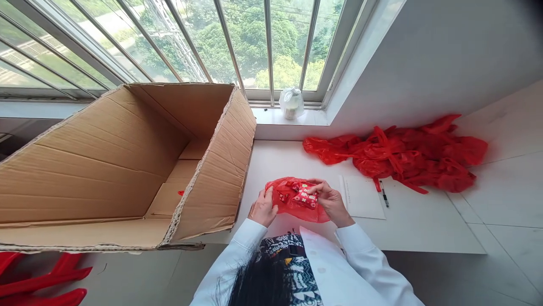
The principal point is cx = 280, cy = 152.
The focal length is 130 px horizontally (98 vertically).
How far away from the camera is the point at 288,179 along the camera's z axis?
469mm

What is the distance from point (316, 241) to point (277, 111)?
711mm

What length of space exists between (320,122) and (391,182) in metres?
0.515

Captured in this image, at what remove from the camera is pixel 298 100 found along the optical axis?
1.722 ft

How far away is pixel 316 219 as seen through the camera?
0.457 m

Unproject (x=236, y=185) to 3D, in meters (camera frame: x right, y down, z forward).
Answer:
(-0.120, 0.120, 0.369)

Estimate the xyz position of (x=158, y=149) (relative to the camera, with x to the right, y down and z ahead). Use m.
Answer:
(-0.500, -0.020, 0.552)

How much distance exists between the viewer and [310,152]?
2.227ft

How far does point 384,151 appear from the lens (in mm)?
578

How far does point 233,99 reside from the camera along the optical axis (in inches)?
15.41

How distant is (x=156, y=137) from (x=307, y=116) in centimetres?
66.7

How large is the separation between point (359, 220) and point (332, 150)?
0.410m

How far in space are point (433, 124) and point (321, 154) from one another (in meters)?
0.497

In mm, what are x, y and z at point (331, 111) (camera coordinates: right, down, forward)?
(245, -260, 633)

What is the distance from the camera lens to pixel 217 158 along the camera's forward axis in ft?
0.980

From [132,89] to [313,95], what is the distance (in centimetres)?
71.8

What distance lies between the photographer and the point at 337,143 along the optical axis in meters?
0.726

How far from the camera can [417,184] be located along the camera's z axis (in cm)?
63.2
